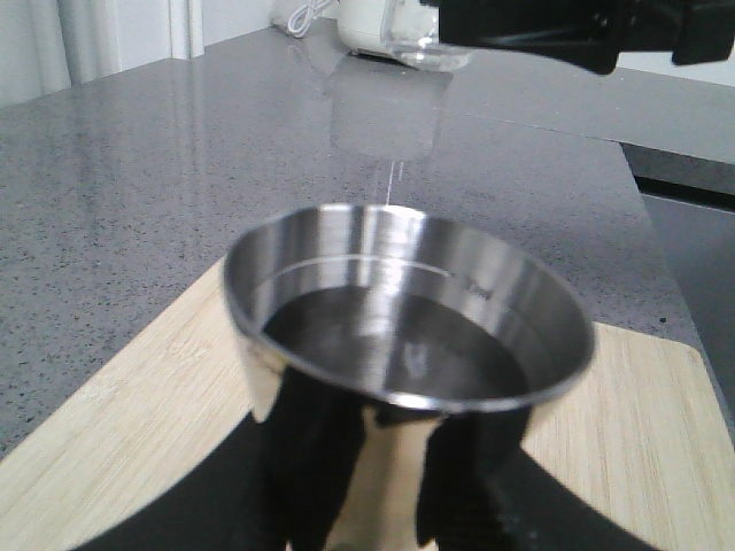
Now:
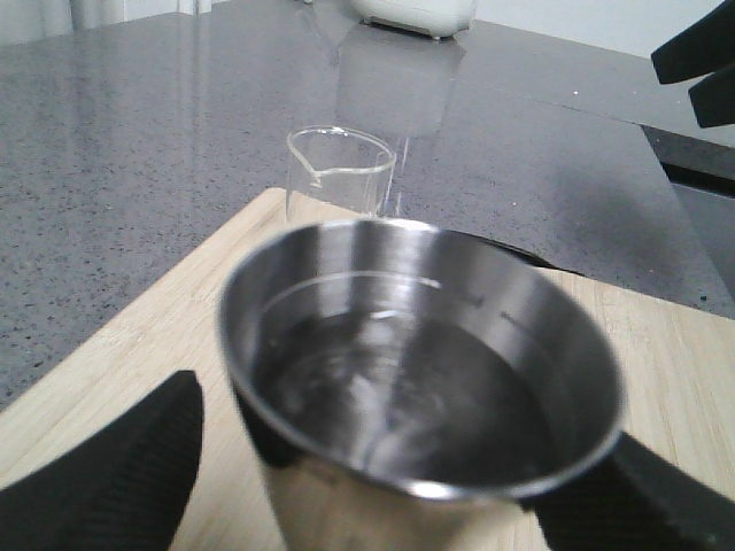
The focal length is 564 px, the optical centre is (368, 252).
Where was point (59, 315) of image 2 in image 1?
[49, 371]
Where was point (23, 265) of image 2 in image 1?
[19, 325]
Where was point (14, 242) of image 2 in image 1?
[11, 303]
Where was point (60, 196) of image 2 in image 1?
[54, 255]
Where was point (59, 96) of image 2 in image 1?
[56, 154]
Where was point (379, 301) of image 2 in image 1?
moved
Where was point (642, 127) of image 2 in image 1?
[621, 145]
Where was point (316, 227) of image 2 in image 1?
moved
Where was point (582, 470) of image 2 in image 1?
on the gripper
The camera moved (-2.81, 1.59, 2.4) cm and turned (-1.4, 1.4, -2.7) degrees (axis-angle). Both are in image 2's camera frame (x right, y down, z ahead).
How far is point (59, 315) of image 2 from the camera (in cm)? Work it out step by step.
Match in image 1: (49, 371)
Lens distortion: small
With the camera's turn undone = (49, 371) rotated by (1.4, -1.4, 2.7) degrees = (27, 343)
Shift in x = 27 - 59 = -32 px
Pixels from centre = 27 - 368 = -341 px
Depth = (focal length × move right - pixels from centre × move ahead) / shift = (564 × (-2.81) - (-341) × 2.4) / (-32) = (-1584.84 - (-818.4)) / (-32) = -766.44 / (-32) = 24.0 cm
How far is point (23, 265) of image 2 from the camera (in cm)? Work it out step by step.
Match in image 1: (19, 325)
Lens distortion: small
With the camera's turn undone = (19, 325) rotated by (1.4, -1.4, 2.7) degrees = (-2, 295)
Shift in y = 295 - 265 = 30 px
Pixels from centre = 295 - 252 = 43 px
Depth = (focal length × move down - pixels from centre × move ahead) / shift = (564 × 1.59 - 43 × 2.4) / 30 = (896.76 - 103.2) / 30 = 793.56 / 30 = 26.5 cm
